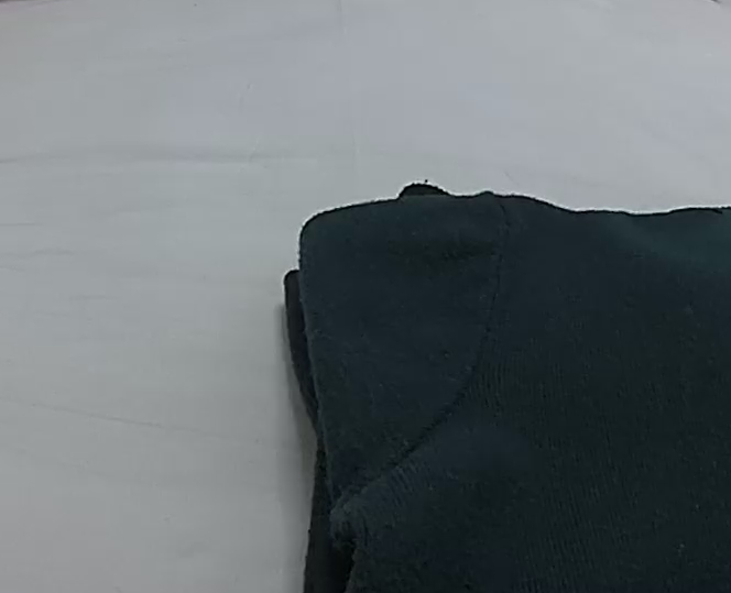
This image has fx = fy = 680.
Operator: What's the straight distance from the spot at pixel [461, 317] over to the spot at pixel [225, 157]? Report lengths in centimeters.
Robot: ~21 centimeters.
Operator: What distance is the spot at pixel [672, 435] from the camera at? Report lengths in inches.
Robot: ~7 inches.
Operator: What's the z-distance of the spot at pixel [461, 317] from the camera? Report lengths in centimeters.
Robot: ~23 centimeters.
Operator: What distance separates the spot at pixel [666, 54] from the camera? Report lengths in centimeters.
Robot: ~58 centimeters.
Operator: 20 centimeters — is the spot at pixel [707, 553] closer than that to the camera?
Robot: Yes.
